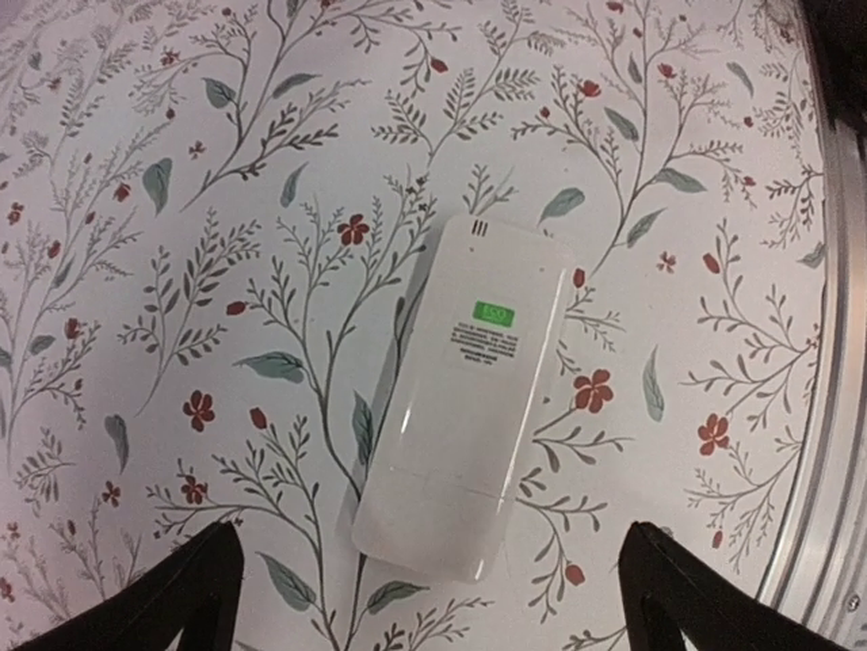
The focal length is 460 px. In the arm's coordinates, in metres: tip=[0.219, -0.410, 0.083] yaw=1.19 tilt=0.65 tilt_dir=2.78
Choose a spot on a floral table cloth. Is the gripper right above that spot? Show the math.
Floral table cloth: pixel (233, 175)
Where the gripper would land: (433, 503)
Gap right in the picture ~ -0.099 m
Gap up in the picture ~ 0.143 m
Picture right, in the arm's axes = (cos(yaw), sin(yaw)) = (cos(1.19), sin(1.19)) = (0.372, 0.928)
Picture up, in the arm's axes = (-sin(yaw), cos(yaw)) = (-0.928, 0.372)
Move = gap right * picture right + gap up * picture up = -0.099 * (0.372, 0.928) + 0.143 * (-0.928, 0.372) = (-0.170, -0.039) m
Target = tip + move = (0.219, -0.410) + (-0.170, -0.039) = (0.049, -0.449) m
Length of the move = sqrt((-0.170)**2 + (-0.039)**2) = 0.174 m
Lined up (within 0.02 m)? 0.174 >= 0.02, so no
